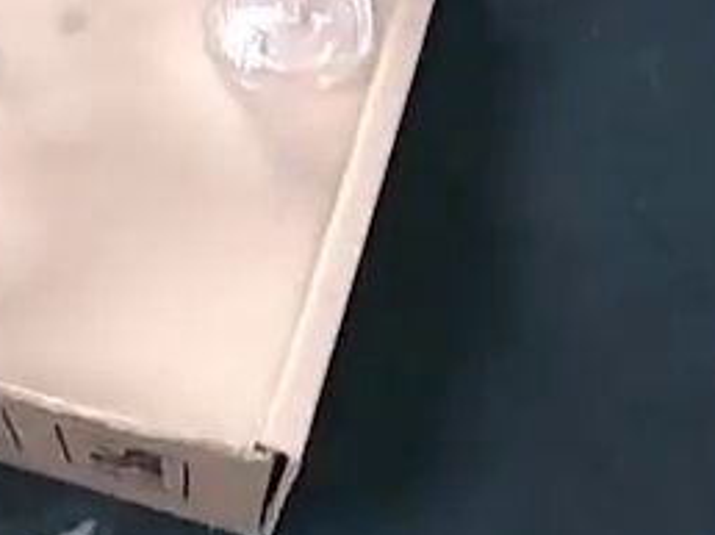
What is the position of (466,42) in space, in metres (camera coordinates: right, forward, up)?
(0.024, 0.287, 0.049)

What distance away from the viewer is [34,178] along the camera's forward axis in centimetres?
26.3

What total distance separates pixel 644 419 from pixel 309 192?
82mm

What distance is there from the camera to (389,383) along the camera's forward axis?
25.0 centimetres

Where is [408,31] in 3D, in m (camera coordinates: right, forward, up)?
(0.009, 0.226, 0.041)

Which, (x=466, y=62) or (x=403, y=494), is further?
(x=466, y=62)

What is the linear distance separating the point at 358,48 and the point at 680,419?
0.345 ft

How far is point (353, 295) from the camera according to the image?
0.847 ft

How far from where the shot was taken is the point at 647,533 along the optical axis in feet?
0.792

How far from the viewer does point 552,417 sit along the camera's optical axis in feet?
0.822

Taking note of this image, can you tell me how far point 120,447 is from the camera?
8.16 inches

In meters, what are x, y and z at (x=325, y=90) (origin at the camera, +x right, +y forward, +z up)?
(-0.007, 0.278, 0.038)

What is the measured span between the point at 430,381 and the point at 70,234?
3.15 inches

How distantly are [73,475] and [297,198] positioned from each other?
76 mm

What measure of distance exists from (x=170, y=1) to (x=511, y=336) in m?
0.107

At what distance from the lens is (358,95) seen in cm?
27.9

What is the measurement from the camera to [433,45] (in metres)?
0.286

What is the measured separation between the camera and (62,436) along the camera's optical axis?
0.210m

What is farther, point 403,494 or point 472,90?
point 472,90
